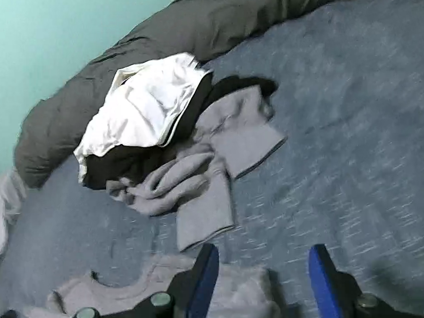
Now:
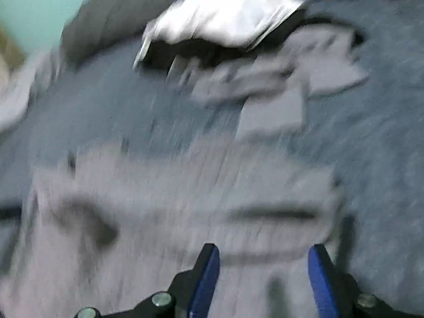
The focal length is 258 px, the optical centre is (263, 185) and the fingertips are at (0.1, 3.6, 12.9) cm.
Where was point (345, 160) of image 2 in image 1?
[281, 244]
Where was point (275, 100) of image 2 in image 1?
[202, 196]
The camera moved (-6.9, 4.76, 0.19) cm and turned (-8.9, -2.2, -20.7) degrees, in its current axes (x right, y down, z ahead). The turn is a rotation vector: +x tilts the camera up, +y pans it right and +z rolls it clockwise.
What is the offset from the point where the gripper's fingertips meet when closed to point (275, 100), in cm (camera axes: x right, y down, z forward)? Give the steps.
In image 1: (202, 196)
Lens distortion: small
Without the rotation = (202, 196) rotated by (8.9, 2.2, 20.7) degrees = (219, 136)
Parallax in x = 219 - 275 = -56 px
Pixels from centre = 219 - 263 = -44 px
Depth = (focal length * move right - pixels from centre * move ahead) / parallax = (258 * (-6.9) - (-44) * 0.19) / (-56) = (-1780.2 - (-8.36)) / (-56) = -1771.84 / (-56) = 31.6 cm
Right of the camera: about 1.5 cm
Down from the camera: about -10.9 cm
Offset = (right, down, depth) - fingertips = (1.5, -10.9, 31.6) - (0.1, 3.6, 12.9) = (1.4, -14.5, 18.7) cm
If I closed now, would that point be between the fingertips? no
